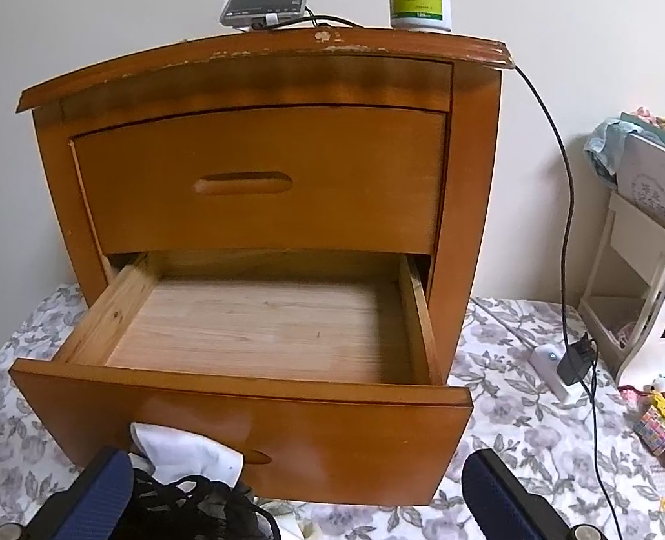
point column 595, row 265 observed depth:
76.5 centimetres
estimated 3D distance, point column 591, row 230 to point column 380, row 193:
65.3 centimetres
point column 406, row 88 distance from lens:
32.3 centimetres
true distance point column 4, row 209 to point column 538, row 211:
131.4 centimetres
further back: point column 380, row 193 or point column 591, row 230:
point column 591, row 230
point column 18, row 319 minus point column 538, row 211 depth:
25.0 centimetres
distance camera to point column 4, row 209:
80.5 centimetres
point column 406, row 88–point column 18, row 319 distance:
131.1 centimetres
